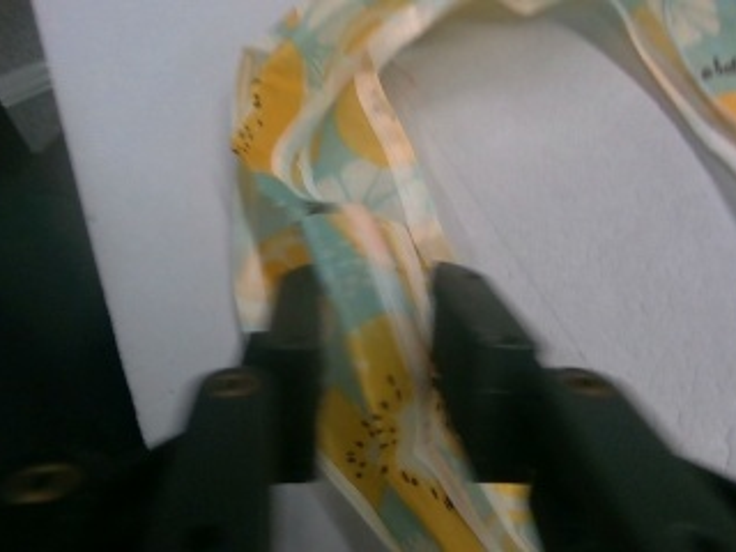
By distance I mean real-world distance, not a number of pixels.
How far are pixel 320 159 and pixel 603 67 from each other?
0.094m

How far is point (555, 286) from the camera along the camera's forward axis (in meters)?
0.134

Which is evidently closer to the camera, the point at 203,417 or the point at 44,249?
the point at 203,417

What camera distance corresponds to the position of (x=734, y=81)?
0.501 feet

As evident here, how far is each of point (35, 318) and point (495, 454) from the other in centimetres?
14.1

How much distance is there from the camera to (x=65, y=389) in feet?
0.446

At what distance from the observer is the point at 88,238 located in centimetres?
15.5

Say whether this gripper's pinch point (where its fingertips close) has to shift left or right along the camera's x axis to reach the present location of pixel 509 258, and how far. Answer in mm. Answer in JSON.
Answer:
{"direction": "right", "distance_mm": 37}

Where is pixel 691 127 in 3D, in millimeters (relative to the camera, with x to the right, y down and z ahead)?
(92, -42, 149)

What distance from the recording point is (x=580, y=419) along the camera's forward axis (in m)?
0.062

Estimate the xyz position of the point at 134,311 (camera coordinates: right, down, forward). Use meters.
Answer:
(-0.067, 0.010, 0.139)

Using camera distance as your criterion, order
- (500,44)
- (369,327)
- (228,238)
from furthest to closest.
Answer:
(500,44) → (228,238) → (369,327)

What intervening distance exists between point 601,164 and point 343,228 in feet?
0.303

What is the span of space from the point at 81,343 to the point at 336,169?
0.091 meters

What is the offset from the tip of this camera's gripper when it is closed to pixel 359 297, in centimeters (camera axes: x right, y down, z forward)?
(-0.2, -0.3, -2.4)

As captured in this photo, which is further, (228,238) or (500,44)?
(500,44)

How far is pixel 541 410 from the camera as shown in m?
0.069

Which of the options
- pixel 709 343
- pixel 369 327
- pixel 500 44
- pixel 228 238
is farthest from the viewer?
pixel 500 44

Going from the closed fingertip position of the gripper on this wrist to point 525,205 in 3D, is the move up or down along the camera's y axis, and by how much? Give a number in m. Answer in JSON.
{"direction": "up", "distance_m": 0.026}

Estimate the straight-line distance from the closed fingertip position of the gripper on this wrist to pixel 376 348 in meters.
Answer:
0.027

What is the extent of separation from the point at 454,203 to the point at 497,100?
40 mm

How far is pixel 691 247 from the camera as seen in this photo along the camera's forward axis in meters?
0.136

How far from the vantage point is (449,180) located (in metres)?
0.149

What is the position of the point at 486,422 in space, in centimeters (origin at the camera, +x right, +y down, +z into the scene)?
(1.7, 2.2, 7.5)

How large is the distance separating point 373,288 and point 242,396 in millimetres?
33

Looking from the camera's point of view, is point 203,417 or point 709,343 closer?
point 203,417

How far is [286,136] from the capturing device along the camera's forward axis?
0.127 metres
